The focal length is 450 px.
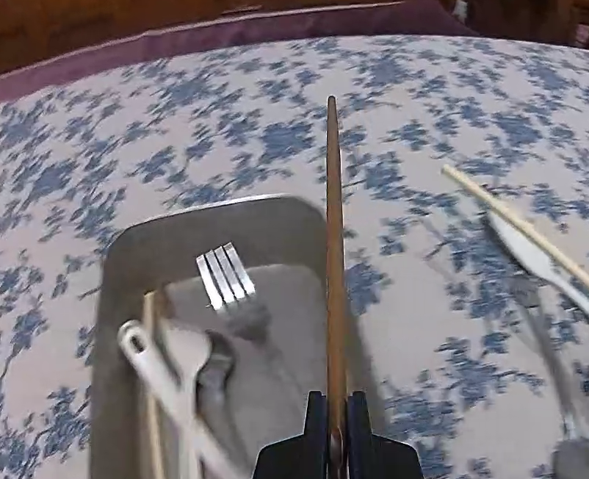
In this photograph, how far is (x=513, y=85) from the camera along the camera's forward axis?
0.486 metres

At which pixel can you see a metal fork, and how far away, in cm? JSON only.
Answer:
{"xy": [232, 286], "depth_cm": 26.7}

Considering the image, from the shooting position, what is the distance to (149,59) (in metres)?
0.912

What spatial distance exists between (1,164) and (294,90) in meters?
0.343

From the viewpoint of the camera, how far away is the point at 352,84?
481 mm

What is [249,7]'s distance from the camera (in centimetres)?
110.8

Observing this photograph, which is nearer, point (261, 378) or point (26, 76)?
point (261, 378)

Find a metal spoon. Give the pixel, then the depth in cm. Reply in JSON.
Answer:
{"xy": [581, 441], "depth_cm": 18.6}

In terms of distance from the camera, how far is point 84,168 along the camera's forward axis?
401 millimetres

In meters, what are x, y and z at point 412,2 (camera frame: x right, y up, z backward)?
(0.305, 0.663, -1.095)

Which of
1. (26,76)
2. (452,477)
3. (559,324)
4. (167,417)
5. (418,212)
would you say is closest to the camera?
(452,477)

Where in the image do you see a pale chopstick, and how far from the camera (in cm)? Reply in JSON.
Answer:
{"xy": [156, 455], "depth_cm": 19.9}

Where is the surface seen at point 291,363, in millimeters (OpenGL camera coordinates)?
(-2, -66, -236)

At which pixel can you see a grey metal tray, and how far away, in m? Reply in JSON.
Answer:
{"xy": [125, 264], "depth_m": 0.247}

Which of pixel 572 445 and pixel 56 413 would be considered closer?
pixel 572 445

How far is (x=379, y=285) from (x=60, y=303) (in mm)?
215

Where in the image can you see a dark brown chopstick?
(333, 250)

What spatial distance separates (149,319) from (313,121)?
25.1 cm

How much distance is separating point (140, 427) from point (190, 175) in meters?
0.220

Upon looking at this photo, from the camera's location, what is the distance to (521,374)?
0.720ft

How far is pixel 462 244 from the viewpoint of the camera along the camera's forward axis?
29.5 centimetres

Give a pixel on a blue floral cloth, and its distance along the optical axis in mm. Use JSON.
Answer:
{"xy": [559, 117], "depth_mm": 430}

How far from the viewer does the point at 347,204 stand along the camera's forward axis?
1.081 feet
